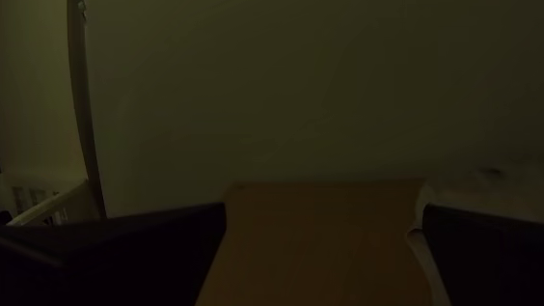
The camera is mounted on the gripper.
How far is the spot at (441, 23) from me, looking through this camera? 48.0 cm
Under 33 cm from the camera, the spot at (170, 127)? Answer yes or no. No
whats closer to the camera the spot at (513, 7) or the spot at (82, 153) The spot at (513, 7)
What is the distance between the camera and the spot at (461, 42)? 48.1 cm
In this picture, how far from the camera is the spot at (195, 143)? 65.3 cm
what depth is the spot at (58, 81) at 71.6 cm
